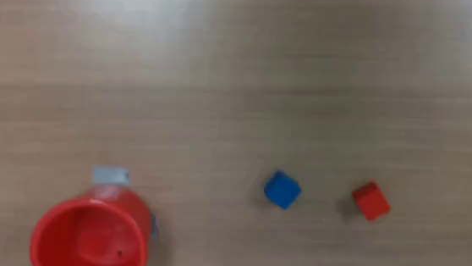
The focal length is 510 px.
the red cube at (369, 197) breadth (inches): 1
est. distance the red cube at (369, 197) to the blue cube at (282, 189) (inches): 3
